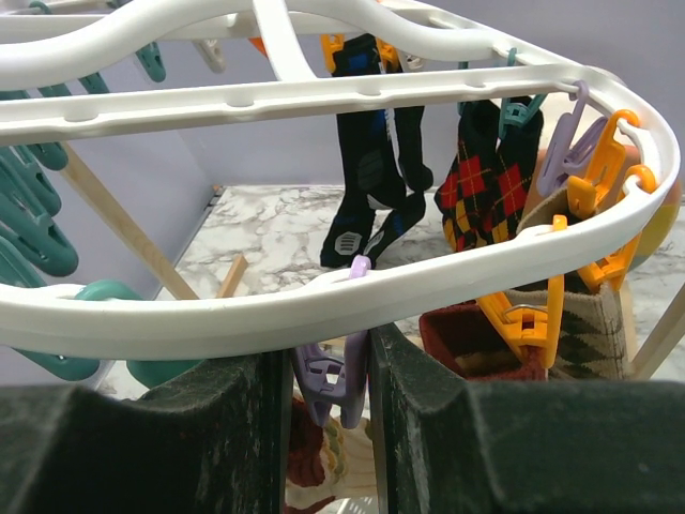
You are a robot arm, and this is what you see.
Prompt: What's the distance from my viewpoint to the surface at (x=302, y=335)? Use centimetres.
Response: 9.7 centimeters

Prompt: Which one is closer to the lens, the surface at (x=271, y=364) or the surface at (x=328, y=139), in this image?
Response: the surface at (x=271, y=364)

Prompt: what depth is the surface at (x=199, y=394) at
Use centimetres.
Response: 7.2 centimeters

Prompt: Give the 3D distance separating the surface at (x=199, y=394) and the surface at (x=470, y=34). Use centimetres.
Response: 30.6 centimeters

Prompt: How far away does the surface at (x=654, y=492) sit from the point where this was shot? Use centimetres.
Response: 2.8 centimeters

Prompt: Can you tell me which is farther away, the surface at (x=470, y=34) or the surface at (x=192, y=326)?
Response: the surface at (x=470, y=34)

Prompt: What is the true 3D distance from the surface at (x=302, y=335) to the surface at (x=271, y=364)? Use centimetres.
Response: 1.5 centimeters

